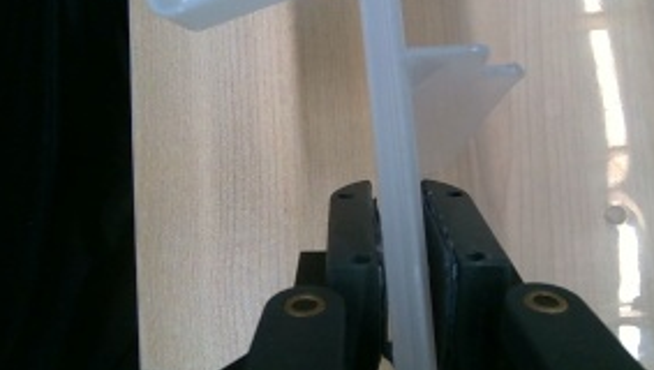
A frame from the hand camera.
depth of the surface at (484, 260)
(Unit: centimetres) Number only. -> 6.7
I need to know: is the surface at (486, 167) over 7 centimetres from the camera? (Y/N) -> Y.
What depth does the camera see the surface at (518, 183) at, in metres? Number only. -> 0.158
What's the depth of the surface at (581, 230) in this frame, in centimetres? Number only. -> 15.4
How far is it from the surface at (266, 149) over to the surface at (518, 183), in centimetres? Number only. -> 8.3
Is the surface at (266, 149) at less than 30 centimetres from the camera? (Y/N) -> Y.
